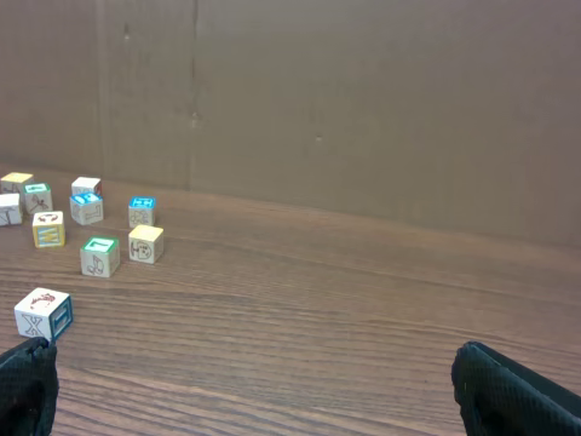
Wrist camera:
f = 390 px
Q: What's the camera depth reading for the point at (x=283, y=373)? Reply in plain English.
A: Roughly 0.326 metres from the viewpoint.
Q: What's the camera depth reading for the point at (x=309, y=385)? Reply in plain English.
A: Roughly 0.321 metres from the viewpoint.
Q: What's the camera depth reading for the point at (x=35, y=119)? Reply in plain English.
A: Roughly 0.599 metres from the viewpoint.
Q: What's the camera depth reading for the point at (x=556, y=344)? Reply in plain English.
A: Roughly 0.420 metres from the viewpoint.
